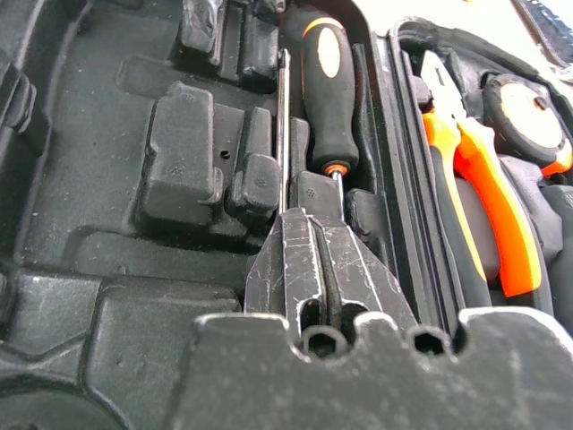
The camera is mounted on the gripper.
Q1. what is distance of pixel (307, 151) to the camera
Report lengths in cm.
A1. Looks like 14.5 cm.

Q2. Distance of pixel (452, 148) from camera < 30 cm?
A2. yes

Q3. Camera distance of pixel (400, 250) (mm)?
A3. About 126 mm from the camera.

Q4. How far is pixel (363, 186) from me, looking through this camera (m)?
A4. 0.142 m, roughly.

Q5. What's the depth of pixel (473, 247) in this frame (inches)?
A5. It's roughly 5.5 in from the lens.

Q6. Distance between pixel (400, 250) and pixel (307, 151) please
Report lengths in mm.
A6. About 54 mm.

